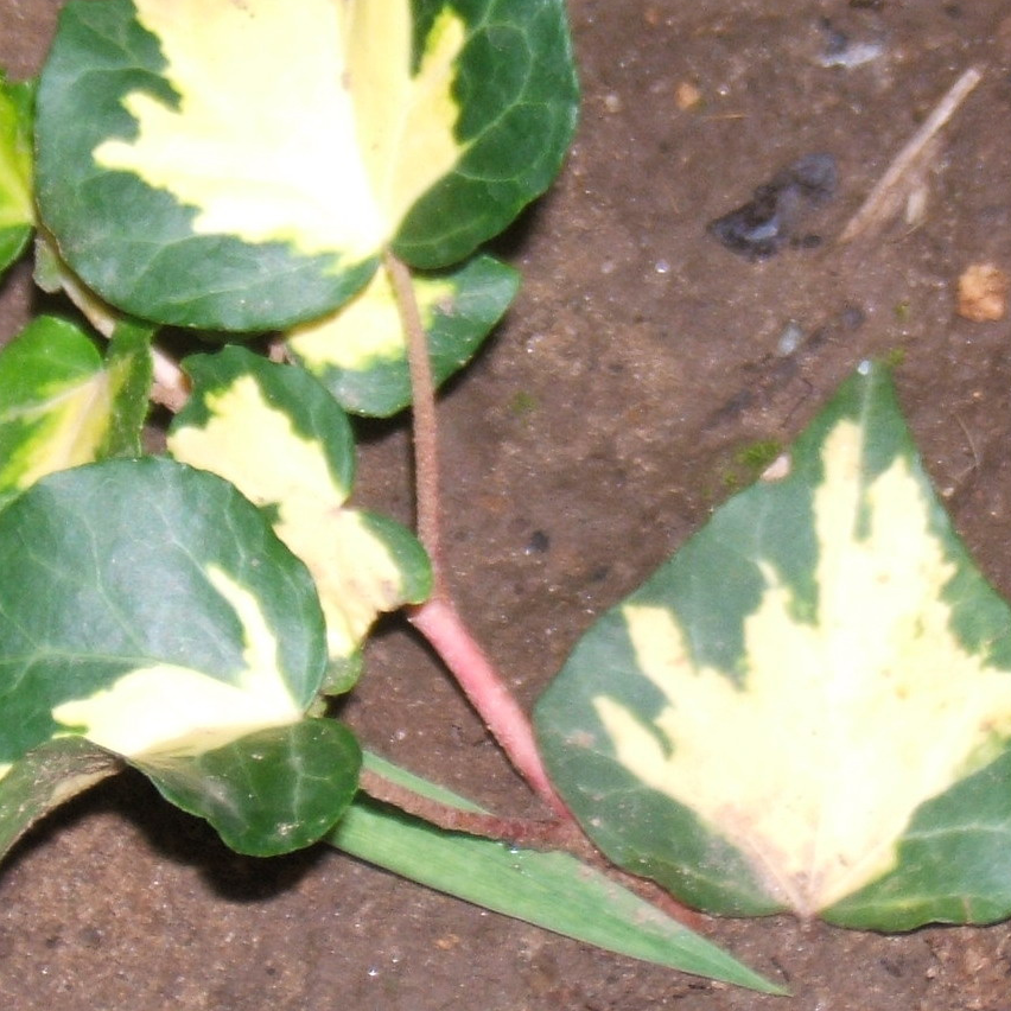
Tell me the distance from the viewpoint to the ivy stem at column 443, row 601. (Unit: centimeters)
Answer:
Its depth is about 22.3cm.
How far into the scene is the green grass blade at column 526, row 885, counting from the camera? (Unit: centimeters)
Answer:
Depth: 22.6cm.
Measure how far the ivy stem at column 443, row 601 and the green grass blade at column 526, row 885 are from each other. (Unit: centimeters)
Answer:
They're about 2.7cm apart.
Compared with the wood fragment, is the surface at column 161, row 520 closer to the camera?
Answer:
yes
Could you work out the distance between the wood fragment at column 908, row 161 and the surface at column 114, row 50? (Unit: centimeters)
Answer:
Around 7.7cm, point to point.
